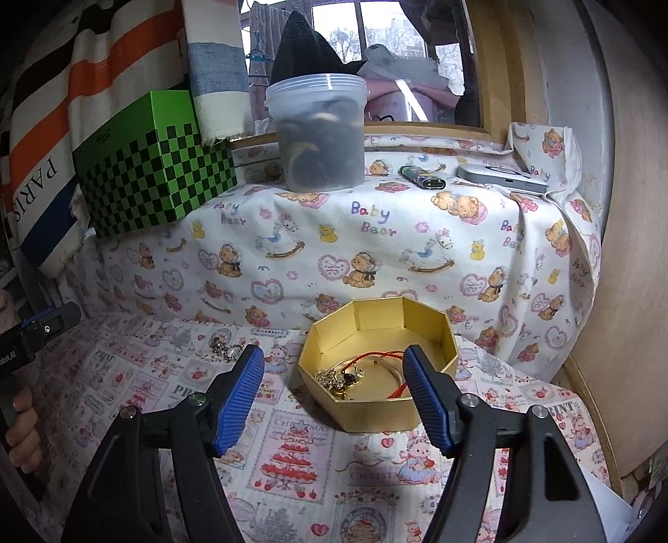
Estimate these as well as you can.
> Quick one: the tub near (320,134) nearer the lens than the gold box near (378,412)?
no
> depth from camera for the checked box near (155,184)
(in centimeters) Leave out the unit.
18.5
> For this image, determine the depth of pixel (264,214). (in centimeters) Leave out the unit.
21.4
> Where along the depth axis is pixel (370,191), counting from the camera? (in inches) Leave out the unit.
7.9
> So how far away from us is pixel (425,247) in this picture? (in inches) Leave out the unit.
7.9
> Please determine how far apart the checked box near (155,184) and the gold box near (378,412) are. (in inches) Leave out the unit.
10.4
